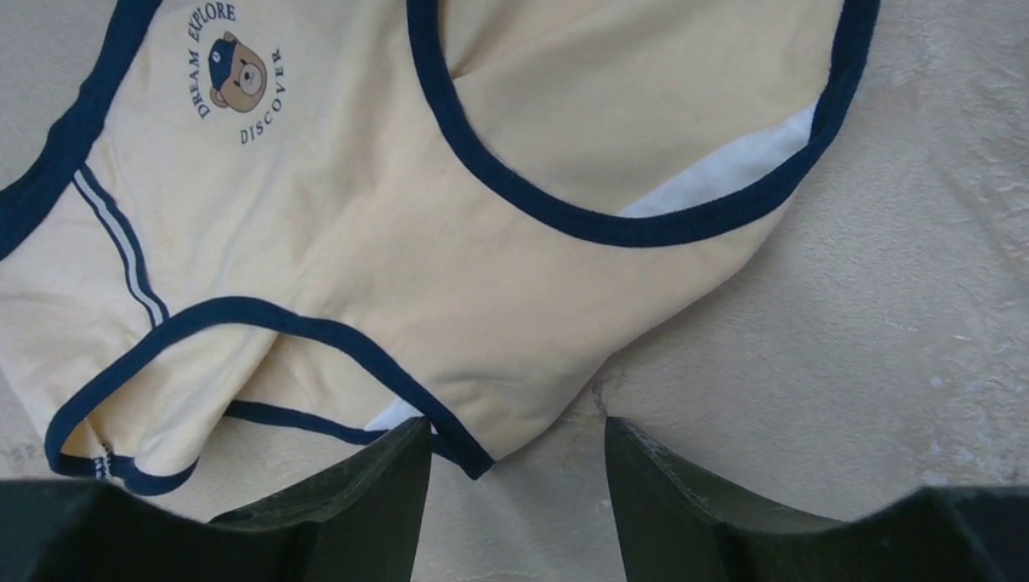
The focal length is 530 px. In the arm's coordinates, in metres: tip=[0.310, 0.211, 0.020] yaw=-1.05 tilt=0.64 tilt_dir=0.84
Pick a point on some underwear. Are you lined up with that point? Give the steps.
Underwear: at (365, 205)
Going straight down, the gripper lands at: (521, 418)
Gap right in the picture ≈ -0.050 m
Gap up in the picture ≈ 0.062 m
Picture right, in the arm's axes = (cos(yaw), sin(yaw)) = (cos(-1.05), sin(-1.05)) = (0.498, -0.867)
Picture up, in the arm's axes = (-sin(yaw), cos(yaw)) = (0.867, 0.498)
Move = gap right × picture right + gap up × picture up = -0.050 × (0.498, -0.867) + 0.062 × (0.867, 0.498) = (0.029, 0.074) m
New position = tip + move = (0.310, 0.211) + (0.029, 0.074) = (0.339, 0.285) m
Length of the move = √(0.029² + 0.074²) = 0.079 m
Lined up (within 0.02 m)? 0.079 ≥ 0.02, so no
